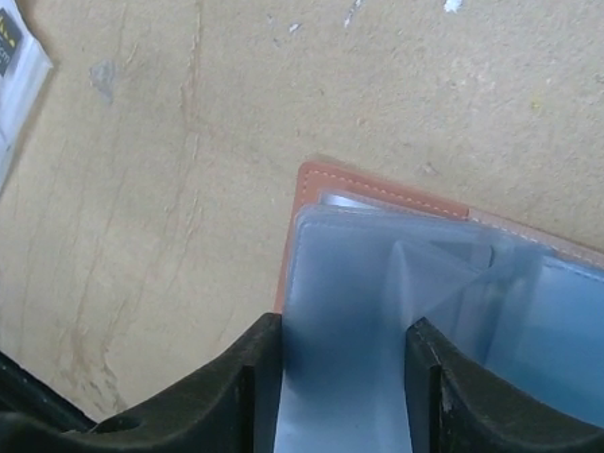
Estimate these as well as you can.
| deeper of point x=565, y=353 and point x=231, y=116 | point x=231, y=116 |
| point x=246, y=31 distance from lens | 187 millimeters |
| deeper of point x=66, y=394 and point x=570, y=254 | point x=66, y=394 |
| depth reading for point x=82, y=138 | 248 millimeters |
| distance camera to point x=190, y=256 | 223 millimeters |
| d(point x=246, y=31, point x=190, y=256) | 90 millimeters |
